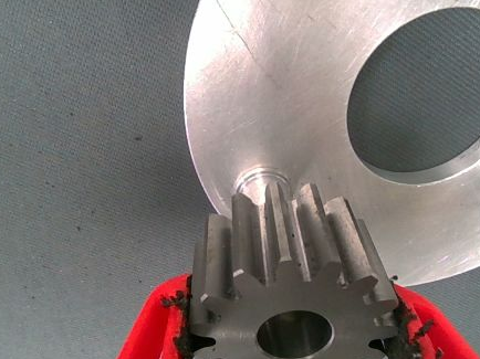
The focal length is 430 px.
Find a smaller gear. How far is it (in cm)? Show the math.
Pixel: (288, 308)
Opposite edges: (193, 275), (392, 288)
Size in the image = sqrt((392 - 193)**2 + (288 - 275)**2) = 199 px
Physical size ~ 3.9 cm
Depth = focal length * physical size / size in the image = 430 * 3.9 / 199 = 8.4 cm
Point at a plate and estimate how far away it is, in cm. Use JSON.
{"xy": [294, 64], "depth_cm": 11.1}
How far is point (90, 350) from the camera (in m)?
0.171
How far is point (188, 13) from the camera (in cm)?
10.8
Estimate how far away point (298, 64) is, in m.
0.111
